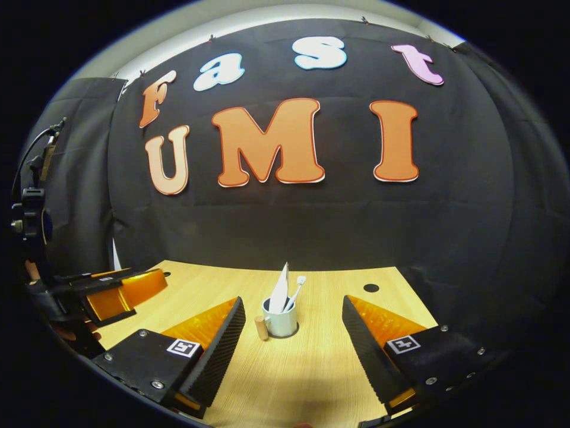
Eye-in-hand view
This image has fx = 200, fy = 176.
Taking depth into account, pixel [315, 249] and pixel [335, 209] are 0.18m apart.
Taking depth into account, pixel [165, 233] and pixel [289, 89] are 0.85m apart.
Taking depth into account, pixel [390, 183] and pixel [269, 189] are 0.39m apart.
Measured from the camera, pixel [315, 249] is 0.65m away.
Relative to the camera, pixel [335, 209] sits at a depth of 0.58m.
From the look of it, pixel [289, 89] is 0.49m from the camera.
